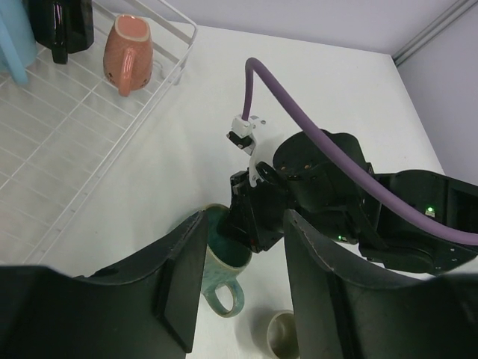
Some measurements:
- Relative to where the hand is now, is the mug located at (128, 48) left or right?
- Left, that's it.
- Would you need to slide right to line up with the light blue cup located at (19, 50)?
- no
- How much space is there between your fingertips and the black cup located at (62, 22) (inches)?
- About 15.1 inches.
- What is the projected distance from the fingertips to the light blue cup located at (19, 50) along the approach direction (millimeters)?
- That'd be 269 millimeters.
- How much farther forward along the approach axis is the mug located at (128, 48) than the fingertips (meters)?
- 0.286 meters forward.
